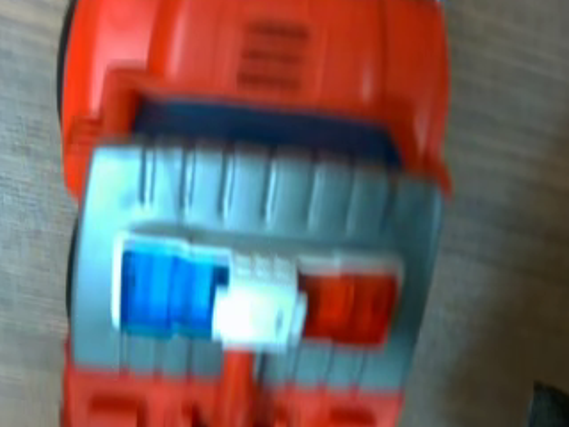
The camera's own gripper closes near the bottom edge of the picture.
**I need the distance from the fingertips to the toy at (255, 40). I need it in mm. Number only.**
60

